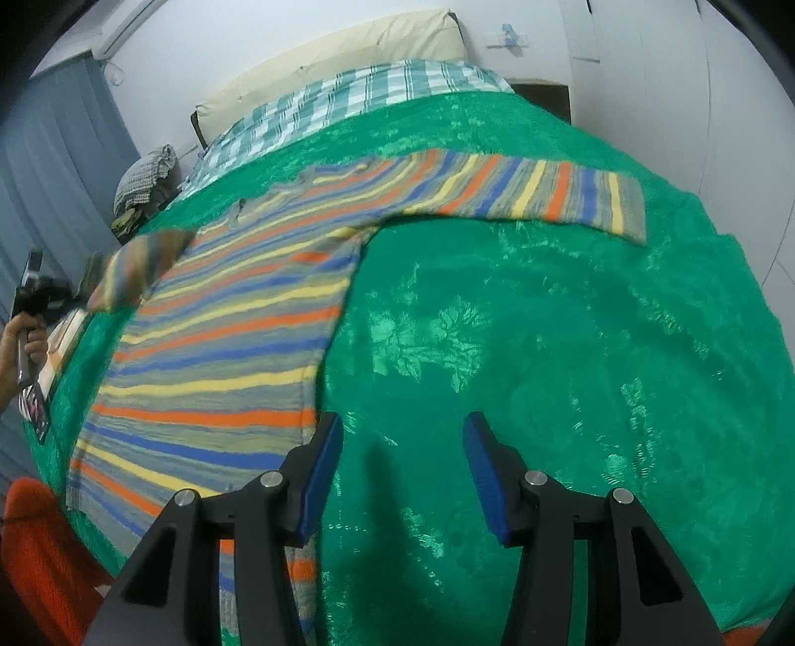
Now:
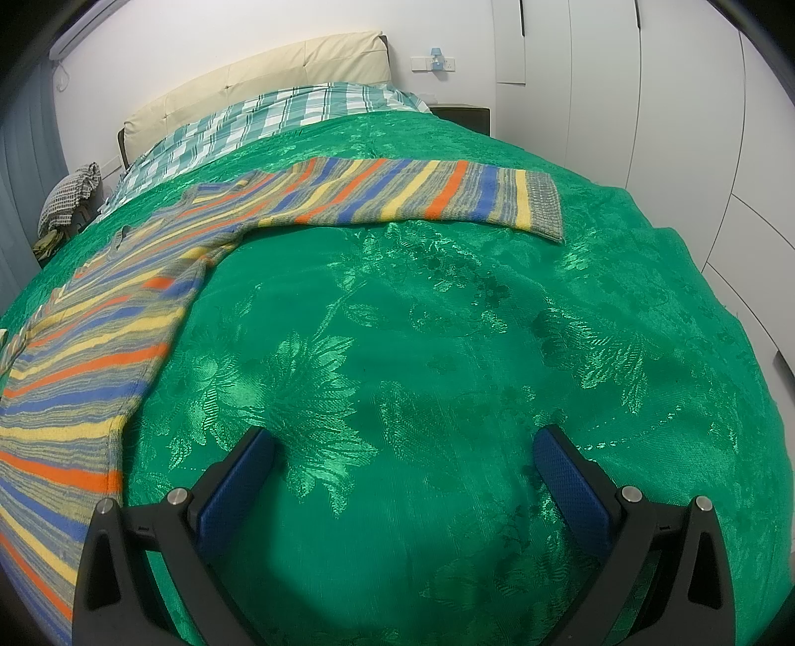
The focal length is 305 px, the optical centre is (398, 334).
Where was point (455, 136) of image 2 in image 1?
[551, 131]
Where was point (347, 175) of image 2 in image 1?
[467, 169]
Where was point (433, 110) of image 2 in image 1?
[514, 88]
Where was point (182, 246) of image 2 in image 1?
[321, 225]
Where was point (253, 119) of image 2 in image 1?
[335, 98]
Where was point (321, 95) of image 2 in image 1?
[400, 72]
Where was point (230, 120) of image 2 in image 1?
[311, 98]
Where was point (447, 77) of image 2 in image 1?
[521, 53]
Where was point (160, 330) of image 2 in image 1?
[329, 296]
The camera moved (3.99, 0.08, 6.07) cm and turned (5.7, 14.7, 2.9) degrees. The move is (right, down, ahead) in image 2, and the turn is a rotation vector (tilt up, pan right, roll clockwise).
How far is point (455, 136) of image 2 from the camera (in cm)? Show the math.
In image 1: (551, 131)
Lens distortion: too large to triangulate
Depth ≈ 38.0 cm
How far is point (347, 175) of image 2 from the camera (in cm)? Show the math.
In image 1: (467, 169)
Lens distortion: too large to triangulate
Depth ≈ 27.0 cm
